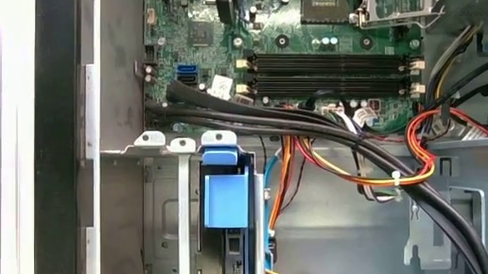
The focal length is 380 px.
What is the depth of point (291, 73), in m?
0.326
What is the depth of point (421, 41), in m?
0.334
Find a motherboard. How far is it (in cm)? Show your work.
Position in the image: (265, 15)
Edges: (144, 24), (420, 28)
Size in pixels = √((420 - 144)² + (28 - 24)²) = 276 px
Real size ≈ 24.5 cm
Depth = focal length · real size / size in pixels = 380 · 24.5 / 276 = 33.7 cm
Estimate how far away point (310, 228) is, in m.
0.347
